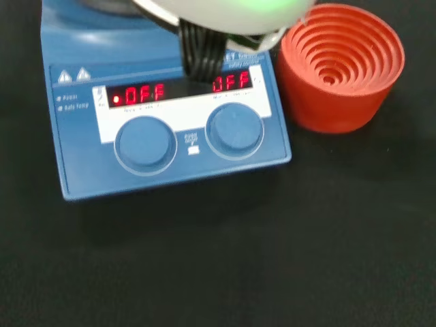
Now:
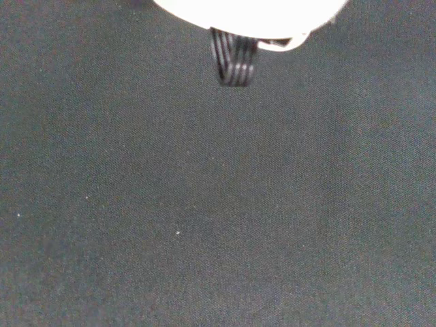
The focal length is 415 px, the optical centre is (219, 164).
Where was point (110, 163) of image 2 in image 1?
out of view
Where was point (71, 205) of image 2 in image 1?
out of view
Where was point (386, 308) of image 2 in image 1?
out of view
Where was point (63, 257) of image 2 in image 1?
out of view
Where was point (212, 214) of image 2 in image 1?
out of view
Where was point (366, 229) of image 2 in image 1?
out of view
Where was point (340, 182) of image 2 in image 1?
out of view
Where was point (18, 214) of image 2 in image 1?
out of view
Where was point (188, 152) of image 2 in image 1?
out of view
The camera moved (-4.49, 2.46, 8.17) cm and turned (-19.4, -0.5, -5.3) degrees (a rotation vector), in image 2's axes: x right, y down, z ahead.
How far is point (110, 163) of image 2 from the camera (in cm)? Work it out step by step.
Match in image 1: out of view, so can't triangulate
Estimated depth ≈ 19.5 cm
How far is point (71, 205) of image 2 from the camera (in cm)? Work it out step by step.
Match in image 1: out of view, so can't triangulate
Estimated depth ≈ 19.1 cm
